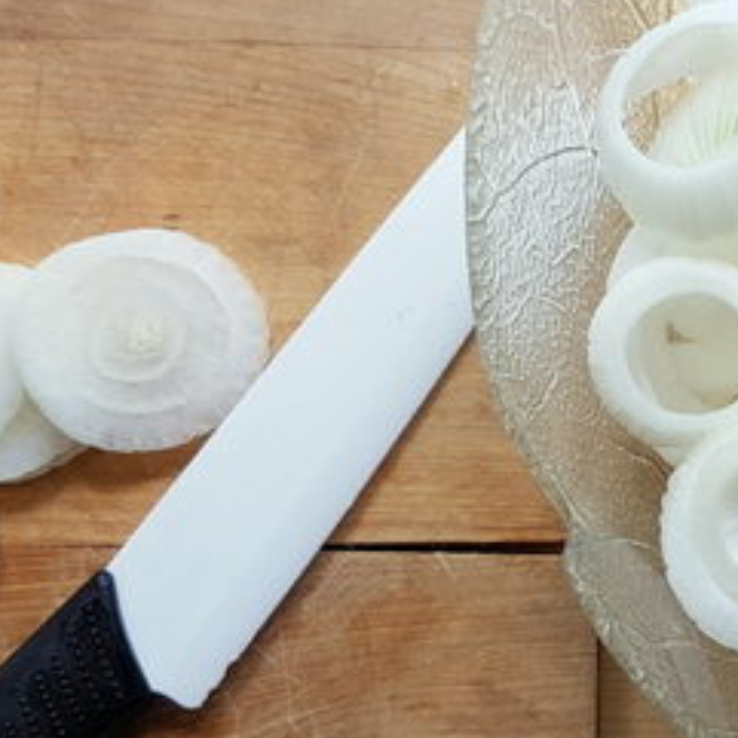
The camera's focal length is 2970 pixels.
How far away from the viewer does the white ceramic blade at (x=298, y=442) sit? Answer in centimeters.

Somewhere near 65.5 centimeters.

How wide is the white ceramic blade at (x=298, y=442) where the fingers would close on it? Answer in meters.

Just about 0.032 meters.

